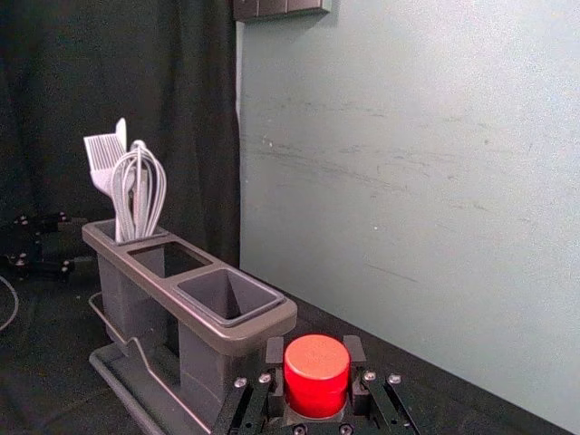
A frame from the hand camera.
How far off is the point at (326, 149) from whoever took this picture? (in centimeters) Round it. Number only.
82
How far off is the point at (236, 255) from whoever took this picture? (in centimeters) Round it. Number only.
109
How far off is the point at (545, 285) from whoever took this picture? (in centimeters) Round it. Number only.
60
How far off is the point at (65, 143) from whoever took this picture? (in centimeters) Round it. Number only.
78
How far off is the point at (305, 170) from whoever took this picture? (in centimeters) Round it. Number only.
87
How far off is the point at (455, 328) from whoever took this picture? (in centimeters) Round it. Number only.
72
